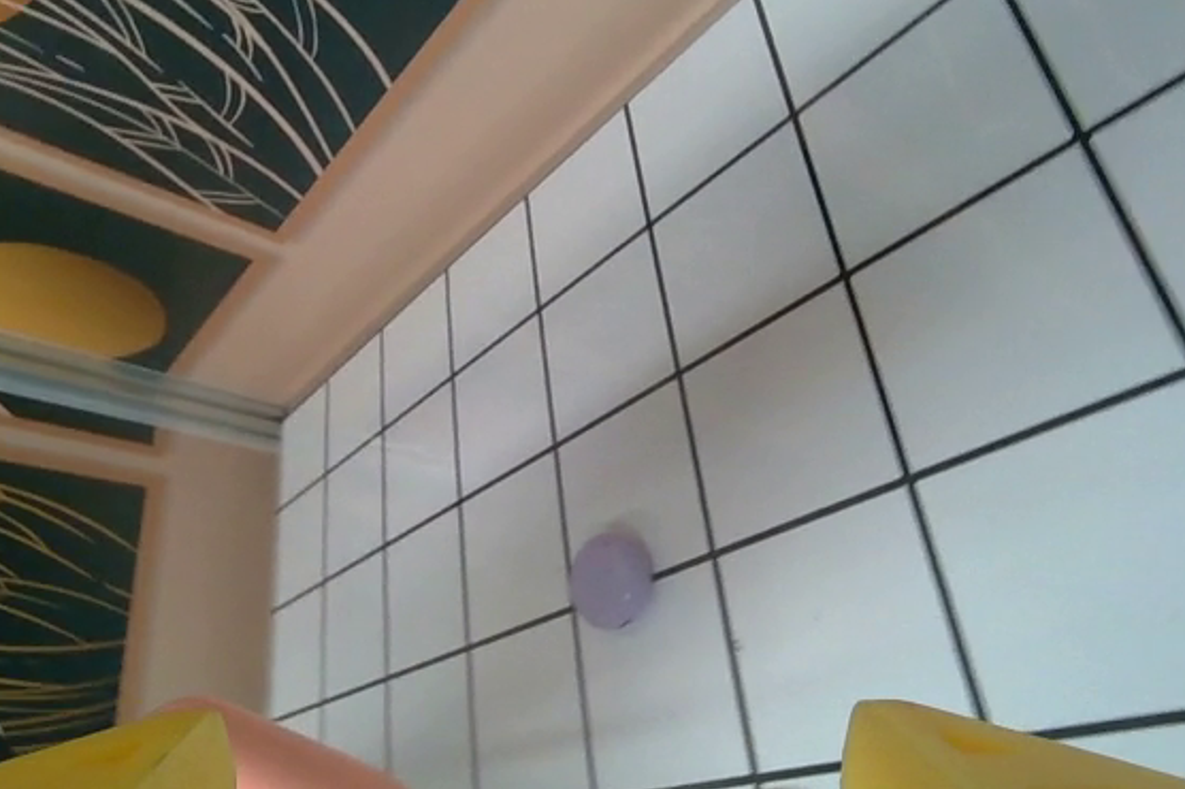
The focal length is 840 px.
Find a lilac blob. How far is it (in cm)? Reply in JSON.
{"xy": [610, 570], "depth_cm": 42.5}
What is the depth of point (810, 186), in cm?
40.4
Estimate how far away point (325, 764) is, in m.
0.149
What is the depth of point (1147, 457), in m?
0.272
